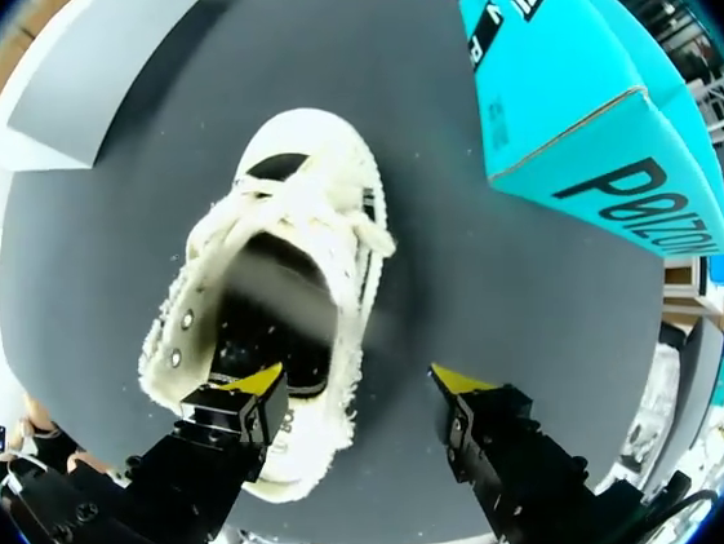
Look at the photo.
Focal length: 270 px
From the camera, how far is the point at <168, 269>, in m? Just the number. -> 0.177
Find the distance between the point at <363, 434> and the camera. (Unit: m) Just the number. -> 0.184
Say how much deeper the point at <456, 297> sits than the point at <217, 427>. (Unit: m) Just the number. -> 0.130
